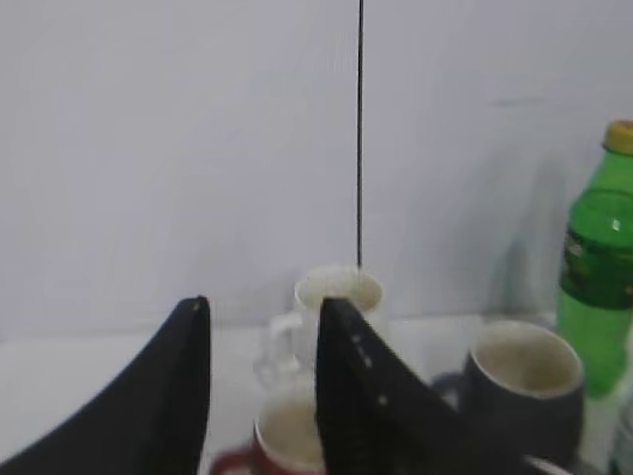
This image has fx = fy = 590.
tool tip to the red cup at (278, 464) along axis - 19 centimetres
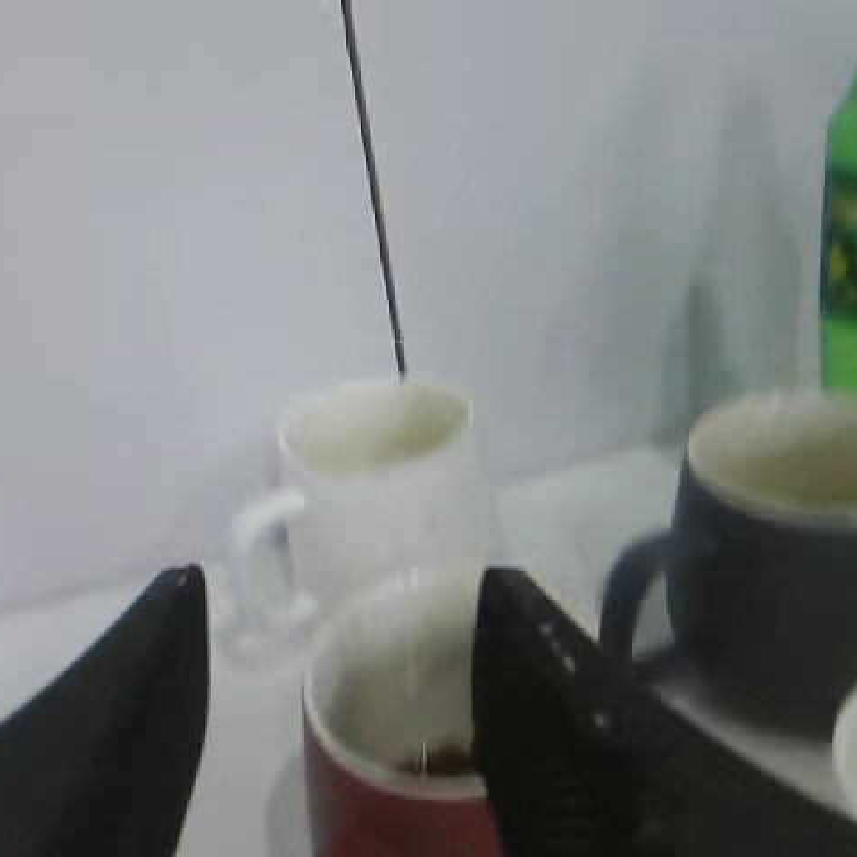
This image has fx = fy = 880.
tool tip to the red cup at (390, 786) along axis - 5 centimetres
